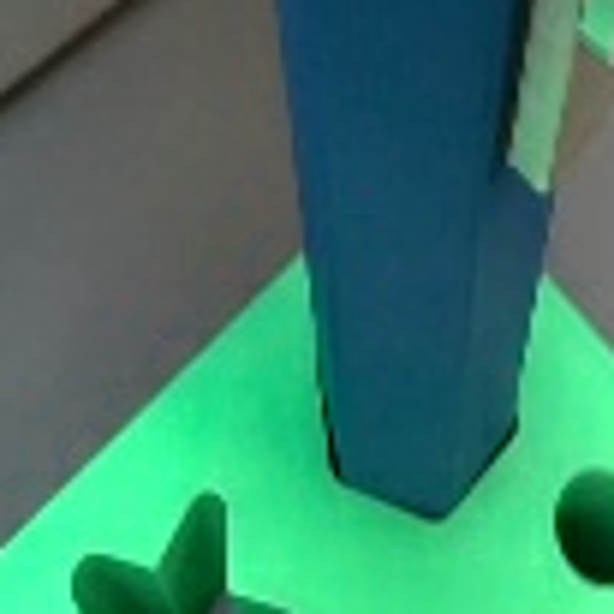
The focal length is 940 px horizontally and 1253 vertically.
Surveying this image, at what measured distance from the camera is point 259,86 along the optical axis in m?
0.352

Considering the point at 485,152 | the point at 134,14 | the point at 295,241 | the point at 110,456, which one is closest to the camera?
the point at 485,152

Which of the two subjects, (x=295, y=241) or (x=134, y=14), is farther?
(x=134, y=14)

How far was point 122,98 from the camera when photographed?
355 mm

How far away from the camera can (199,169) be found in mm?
339

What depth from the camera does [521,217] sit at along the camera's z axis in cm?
15.2

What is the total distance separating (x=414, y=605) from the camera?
0.738 ft

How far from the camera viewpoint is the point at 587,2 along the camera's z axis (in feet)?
0.355

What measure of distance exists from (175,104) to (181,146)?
1.5 cm

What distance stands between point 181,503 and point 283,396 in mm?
33

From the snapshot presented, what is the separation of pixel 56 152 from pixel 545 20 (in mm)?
264

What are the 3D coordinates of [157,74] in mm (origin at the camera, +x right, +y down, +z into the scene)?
(-57, -67, 358)

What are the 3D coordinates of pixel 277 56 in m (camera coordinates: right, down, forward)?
(-0.011, -0.072, 0.356)

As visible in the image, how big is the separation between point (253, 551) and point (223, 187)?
12.8cm

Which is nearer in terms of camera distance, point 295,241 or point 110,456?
point 110,456

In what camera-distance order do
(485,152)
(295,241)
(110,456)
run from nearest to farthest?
1. (485,152)
2. (110,456)
3. (295,241)

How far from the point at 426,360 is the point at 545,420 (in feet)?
0.260

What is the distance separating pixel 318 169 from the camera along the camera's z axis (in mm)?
143

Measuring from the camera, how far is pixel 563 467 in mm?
233

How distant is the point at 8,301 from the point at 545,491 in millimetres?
189

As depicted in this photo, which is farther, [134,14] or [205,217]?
[134,14]

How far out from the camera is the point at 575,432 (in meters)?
0.236

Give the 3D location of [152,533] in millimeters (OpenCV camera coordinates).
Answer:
(-38, 41, 238)
